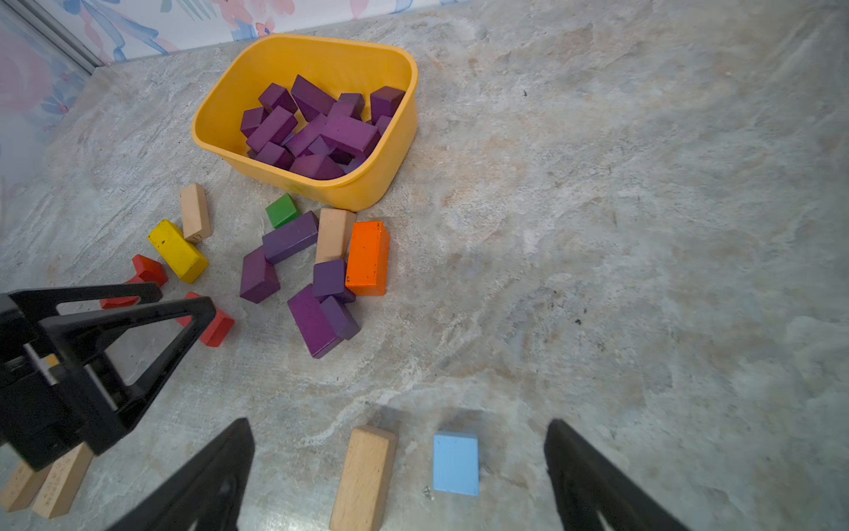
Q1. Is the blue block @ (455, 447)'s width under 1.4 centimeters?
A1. No

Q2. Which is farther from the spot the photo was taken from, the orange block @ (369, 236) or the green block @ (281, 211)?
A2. The green block

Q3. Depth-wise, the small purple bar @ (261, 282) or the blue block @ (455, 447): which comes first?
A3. The blue block

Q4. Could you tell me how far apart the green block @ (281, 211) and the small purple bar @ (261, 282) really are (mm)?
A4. 85 millimeters

